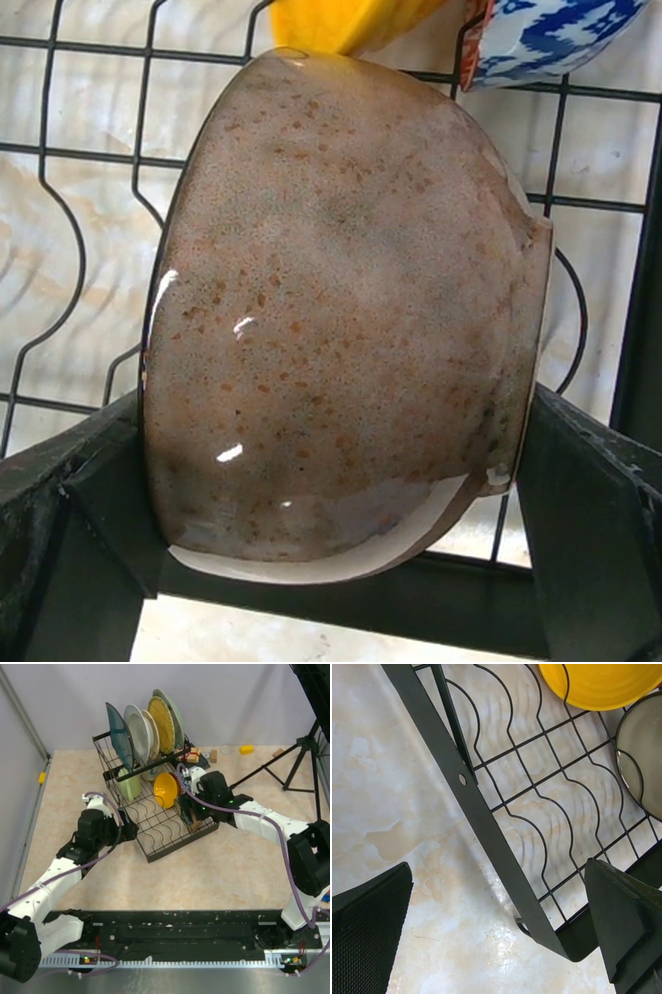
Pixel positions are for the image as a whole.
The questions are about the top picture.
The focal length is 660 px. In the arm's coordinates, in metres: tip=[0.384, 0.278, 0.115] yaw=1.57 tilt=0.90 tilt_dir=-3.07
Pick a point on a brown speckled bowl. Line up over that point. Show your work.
Brown speckled bowl: pixel (348, 316)
Where the gripper would land: (342, 393)
Gap right in the image ≈ 0.006 m
Gap up in the image ≈ 0.017 m
Image right, in the arm's axes = (cos(yaw), sin(yaw)) = (cos(1.57), sin(1.57)) = (0.001, 1.000)
Image up, in the arm's axes = (-sin(yaw), cos(yaw)) = (-1.000, 0.001)
Move = gap right * image right + gap up * image up = 0.006 * (0.001, 1.000) + 0.017 * (-1.000, 0.001) = (-0.017, 0.006) m
New position = tip + move = (0.384, 0.278) + (-0.017, 0.006) = (0.367, 0.284) m
Length of the move = sqrt((-0.017)^2 + 0.006^2) = 0.018 m
Lined up before moving (within 0.02 m)? 0.018 < 0.02, so yes
